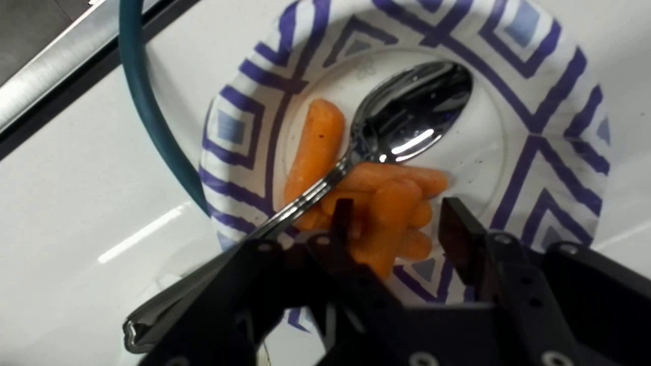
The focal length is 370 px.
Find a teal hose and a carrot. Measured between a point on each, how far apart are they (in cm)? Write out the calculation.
Teal hose: at (129, 37), depth ≈ 15.0 cm
Carrot: at (398, 194), depth ≈ 15.3 cm
Offset across the image ≈ 12.6 cm
Depth offset = 15.3 - 15.0 = 0.3 cm
Distance = √(offset across the image² + depth offset²) = √(12.6² + 0.3²) = 12.6 cm
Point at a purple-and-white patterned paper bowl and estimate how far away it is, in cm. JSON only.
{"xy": [521, 153], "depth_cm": 15.5}
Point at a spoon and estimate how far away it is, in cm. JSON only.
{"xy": [410, 110], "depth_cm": 15.4}
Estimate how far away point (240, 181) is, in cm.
14.7
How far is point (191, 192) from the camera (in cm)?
15.6
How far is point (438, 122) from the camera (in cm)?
15.7
